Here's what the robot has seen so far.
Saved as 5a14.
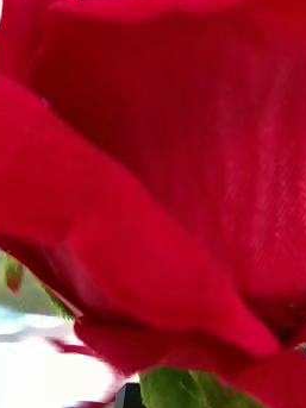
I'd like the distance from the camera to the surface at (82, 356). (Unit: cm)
about 39.2 centimetres

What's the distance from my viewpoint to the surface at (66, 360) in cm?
about 38.5 centimetres

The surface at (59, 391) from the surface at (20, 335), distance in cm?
about 5.4 centimetres

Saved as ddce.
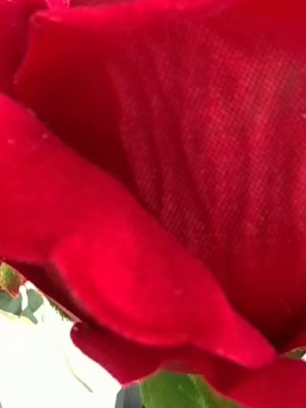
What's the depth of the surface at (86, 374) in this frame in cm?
about 79.3 centimetres

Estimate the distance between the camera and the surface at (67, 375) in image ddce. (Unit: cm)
about 74.7 centimetres

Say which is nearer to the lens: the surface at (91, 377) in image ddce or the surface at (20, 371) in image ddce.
the surface at (20, 371) in image ddce

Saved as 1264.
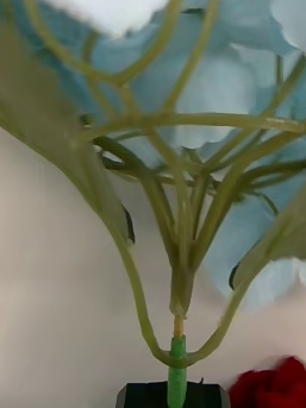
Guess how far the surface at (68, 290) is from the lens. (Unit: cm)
about 18.4 centimetres

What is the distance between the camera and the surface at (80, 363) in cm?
about 19.1 centimetres

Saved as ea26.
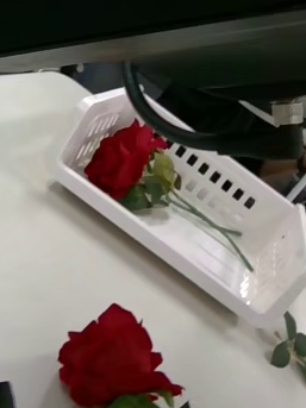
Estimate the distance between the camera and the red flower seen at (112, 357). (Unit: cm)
about 35.9 centimetres

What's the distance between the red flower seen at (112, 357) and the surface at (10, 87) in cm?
about 56.7 centimetres

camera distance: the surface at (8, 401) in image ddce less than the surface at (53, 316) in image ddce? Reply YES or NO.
YES

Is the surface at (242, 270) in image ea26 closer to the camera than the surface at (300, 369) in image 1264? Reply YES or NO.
NO

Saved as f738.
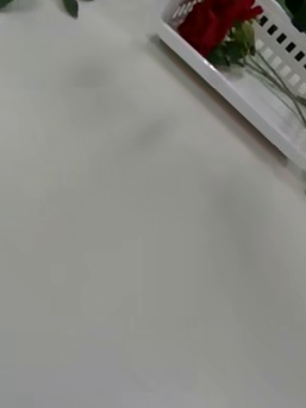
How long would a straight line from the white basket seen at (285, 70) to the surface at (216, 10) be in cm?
about 23.2 centimetres

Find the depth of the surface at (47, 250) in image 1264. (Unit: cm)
about 17.9 centimetres

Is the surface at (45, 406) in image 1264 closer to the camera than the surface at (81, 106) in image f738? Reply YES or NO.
YES

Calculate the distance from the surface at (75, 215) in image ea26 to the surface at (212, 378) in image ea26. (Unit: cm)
about 24.9 centimetres

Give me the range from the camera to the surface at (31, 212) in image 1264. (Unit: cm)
about 17.4 centimetres

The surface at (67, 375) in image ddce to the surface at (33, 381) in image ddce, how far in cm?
about 9.8 centimetres

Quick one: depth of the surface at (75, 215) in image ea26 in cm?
about 59.3 centimetres

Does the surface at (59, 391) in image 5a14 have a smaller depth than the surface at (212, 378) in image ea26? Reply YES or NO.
YES

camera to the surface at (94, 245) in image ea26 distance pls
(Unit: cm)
about 56.6 centimetres

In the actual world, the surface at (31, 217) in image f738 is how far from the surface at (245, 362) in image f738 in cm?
about 25.0 centimetres

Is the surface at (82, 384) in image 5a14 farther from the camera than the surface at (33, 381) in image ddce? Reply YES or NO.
NO

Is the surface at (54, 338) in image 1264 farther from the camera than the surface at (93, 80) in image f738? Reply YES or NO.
NO

